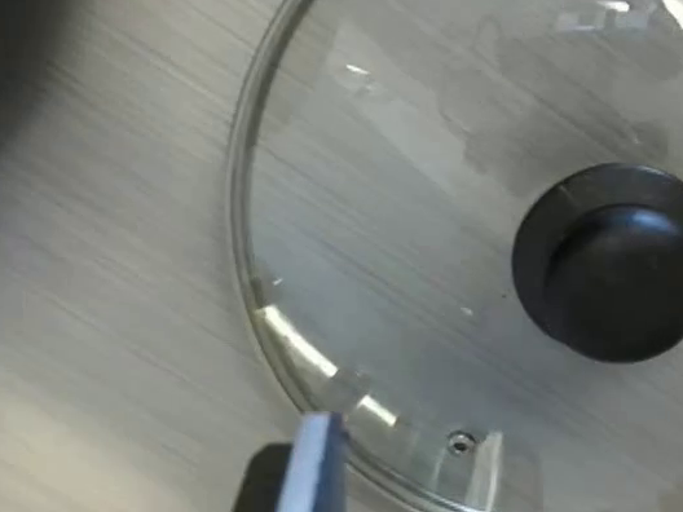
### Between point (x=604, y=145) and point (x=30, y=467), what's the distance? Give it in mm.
approximately 248 mm

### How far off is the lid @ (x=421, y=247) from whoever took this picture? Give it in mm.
approximately 319 mm

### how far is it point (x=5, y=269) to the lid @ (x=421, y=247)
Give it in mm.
approximately 147 mm

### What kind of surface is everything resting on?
A pale grey-beige, wood-grain-look surface

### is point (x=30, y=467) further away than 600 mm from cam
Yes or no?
no

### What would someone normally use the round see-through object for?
It is normally used to cover a pot or pan while cooking.

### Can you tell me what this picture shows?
A round clear glass lid with a metal rim and a black knob lies on a pale, streaky surface, with part of a gripper at the bottom edge.

